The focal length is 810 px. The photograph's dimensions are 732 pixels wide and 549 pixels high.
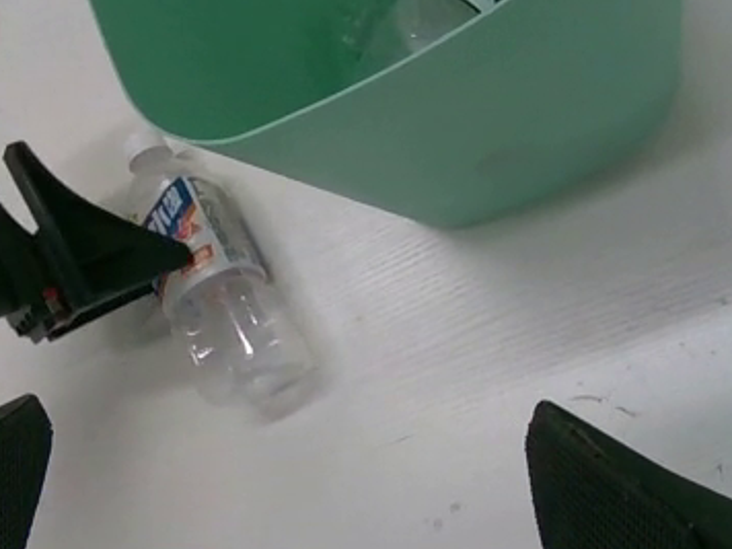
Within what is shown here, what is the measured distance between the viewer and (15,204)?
63.1 cm

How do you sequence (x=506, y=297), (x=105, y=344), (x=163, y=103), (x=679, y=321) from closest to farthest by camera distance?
1. (x=163, y=103)
2. (x=679, y=321)
3. (x=506, y=297)
4. (x=105, y=344)

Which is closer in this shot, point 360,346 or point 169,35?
point 169,35

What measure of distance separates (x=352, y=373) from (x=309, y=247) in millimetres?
89

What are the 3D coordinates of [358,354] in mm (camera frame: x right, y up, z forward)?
(-5, -52, 519)

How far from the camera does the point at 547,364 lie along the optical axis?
474 millimetres

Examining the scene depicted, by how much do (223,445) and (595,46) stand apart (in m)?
0.37

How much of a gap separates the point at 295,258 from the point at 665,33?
276mm

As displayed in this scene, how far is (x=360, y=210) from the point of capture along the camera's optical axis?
53.0cm

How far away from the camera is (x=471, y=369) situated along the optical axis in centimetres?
49.0

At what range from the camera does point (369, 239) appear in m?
0.53

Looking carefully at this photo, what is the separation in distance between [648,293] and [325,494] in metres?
0.23

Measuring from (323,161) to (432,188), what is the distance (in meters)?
0.09

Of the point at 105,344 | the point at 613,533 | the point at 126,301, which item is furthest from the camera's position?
the point at 105,344

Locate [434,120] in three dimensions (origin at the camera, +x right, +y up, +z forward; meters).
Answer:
(0.024, 0.054, 0.289)

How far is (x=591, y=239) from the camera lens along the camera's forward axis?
0.47 metres

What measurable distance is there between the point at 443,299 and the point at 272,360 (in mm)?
114

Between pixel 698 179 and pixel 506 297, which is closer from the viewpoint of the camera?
pixel 698 179

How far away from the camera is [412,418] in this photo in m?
0.50

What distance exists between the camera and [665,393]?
0.45 meters

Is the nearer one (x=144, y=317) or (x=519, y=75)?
(x=519, y=75)

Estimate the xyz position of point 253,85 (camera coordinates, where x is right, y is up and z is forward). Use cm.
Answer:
(-5.7, 9.5, 40.8)

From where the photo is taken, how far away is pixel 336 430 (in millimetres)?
518
